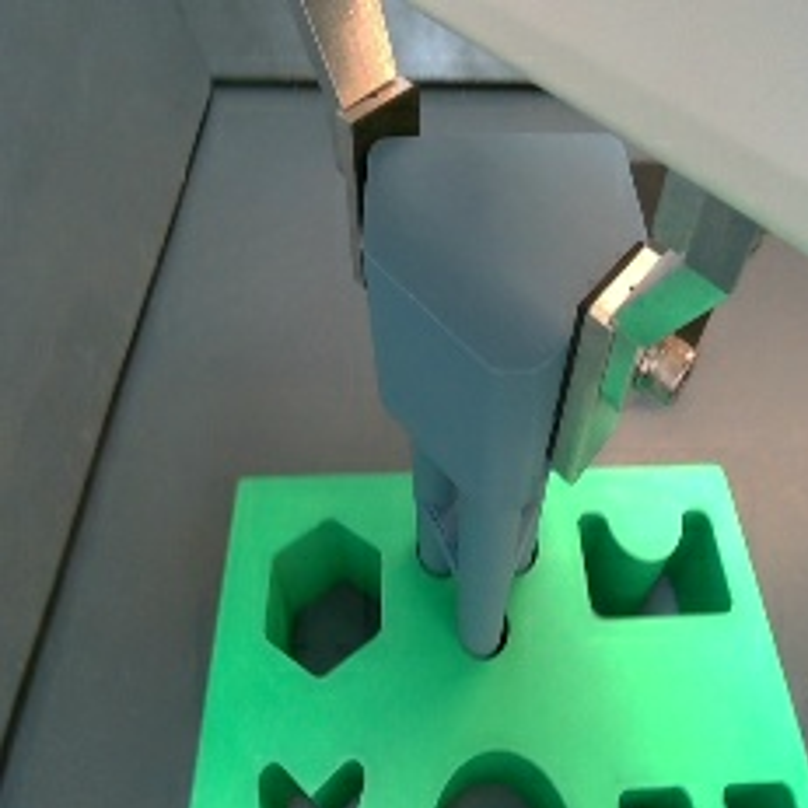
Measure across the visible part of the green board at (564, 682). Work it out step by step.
Real size ≈ 22.7 cm
Opposite edges: (211, 682), (781, 682)
Apparent size = 781 − 211 = 570 px
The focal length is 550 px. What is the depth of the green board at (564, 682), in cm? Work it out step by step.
Distance from the camera = focal length × real size ÷ apparent size = 550 × 22.7 ÷ 570 = 21.9 cm
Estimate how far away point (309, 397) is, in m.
0.34
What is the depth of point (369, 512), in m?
0.25
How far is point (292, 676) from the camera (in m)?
0.22
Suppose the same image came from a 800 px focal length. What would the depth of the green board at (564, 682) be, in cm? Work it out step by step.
Distance from the camera = focal length × real size ÷ apparent size = 800 × 22.7 ÷ 570 = 31.9 cm
